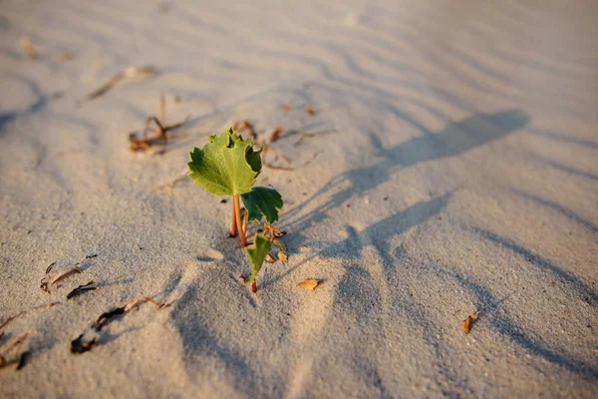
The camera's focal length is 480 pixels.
**Question:** Compute the real length of the small green sprout @ (237, 183).
**Answer:** About 0.093 m.

**Question:** What's the green leaf @ (224, 165)'s width?
**Answer:** About 0.044 m.

**Question:** From the camera, how far is the plant stem @ (238, 218)?
**Answer:** About 0.298 m.

**Question:** how far away is the green leaf @ (224, 165) from the camera in this shot
**Answer:** About 0.279 m.

**Question:** So how far away from us is the small green sprout @ (237, 183) in this picture?
**Answer:** About 0.280 m.

**Question:** Estimate the actual length of the plant stem @ (238, 218).
**Answer:** About 0.033 m.

